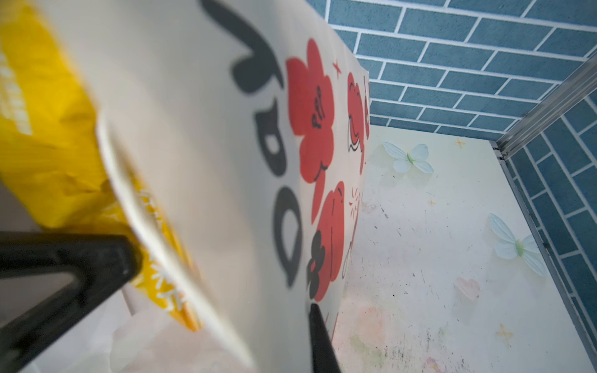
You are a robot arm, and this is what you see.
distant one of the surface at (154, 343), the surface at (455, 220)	the surface at (455, 220)
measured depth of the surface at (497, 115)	0.483 m
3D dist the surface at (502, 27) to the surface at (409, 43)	0.142 m
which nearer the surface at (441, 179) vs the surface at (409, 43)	the surface at (409, 43)
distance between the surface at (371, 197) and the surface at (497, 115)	0.367 m
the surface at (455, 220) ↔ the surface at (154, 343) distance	0.522 m
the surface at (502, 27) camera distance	0.350 m
